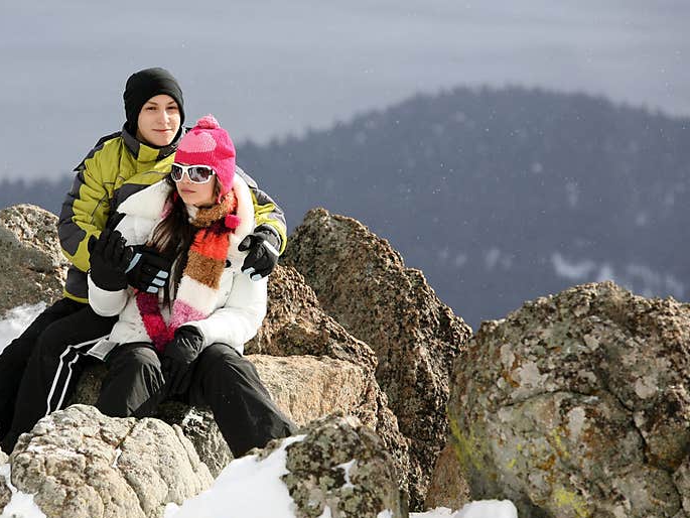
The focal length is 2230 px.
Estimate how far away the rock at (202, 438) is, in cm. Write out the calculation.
Endpoints: (188, 409), (225, 467)
Physical size ~ 34.7 cm
Apparent size = sqrt((225 - 188)**2 + (467 - 409)**2) = 69 px
Distance = focal length * physical size / apparent size = 2230 * 34.7 / 69 = 1121.5 cm
